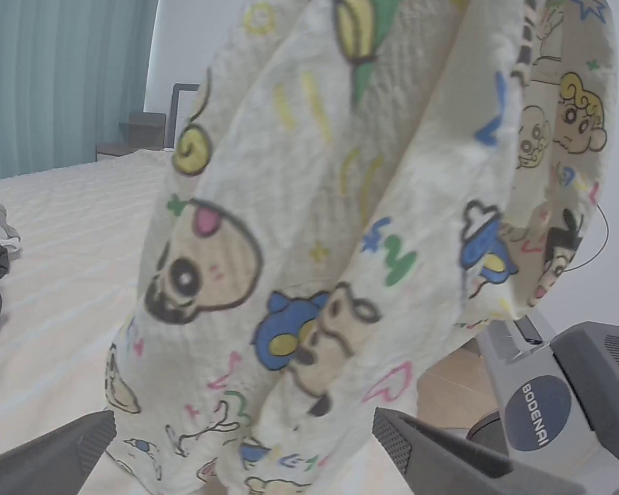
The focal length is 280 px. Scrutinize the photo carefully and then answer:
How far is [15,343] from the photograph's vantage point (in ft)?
0.608

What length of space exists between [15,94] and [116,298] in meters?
1.404

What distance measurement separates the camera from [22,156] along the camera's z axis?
2.850 ft

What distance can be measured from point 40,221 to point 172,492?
65.7cm

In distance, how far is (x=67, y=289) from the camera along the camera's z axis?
0.297 metres

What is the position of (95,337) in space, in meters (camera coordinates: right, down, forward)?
(-0.248, 0.104, 0.247)

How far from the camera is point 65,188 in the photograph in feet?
2.166

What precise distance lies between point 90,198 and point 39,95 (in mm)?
958

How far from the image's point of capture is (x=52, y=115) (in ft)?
3.177

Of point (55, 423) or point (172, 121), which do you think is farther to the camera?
point (172, 121)

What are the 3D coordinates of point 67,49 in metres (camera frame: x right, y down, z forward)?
(-1.163, -1.105, 0.906)

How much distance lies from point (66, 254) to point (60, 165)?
1290 millimetres

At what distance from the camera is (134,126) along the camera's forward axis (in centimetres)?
152.0

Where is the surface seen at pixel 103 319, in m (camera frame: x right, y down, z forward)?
(-0.258, 0.089, 0.275)

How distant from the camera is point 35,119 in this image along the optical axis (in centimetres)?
88.4

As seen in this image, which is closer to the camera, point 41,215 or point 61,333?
point 61,333

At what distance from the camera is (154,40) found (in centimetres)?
143.3

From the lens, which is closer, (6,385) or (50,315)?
(6,385)

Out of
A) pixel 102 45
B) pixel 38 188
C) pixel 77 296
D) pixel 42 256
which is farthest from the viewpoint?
pixel 102 45

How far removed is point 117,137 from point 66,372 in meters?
1.933

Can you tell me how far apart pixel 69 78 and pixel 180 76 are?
2.227 ft

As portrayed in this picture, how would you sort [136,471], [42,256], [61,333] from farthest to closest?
1. [42,256]
2. [61,333]
3. [136,471]

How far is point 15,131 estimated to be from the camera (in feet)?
2.593
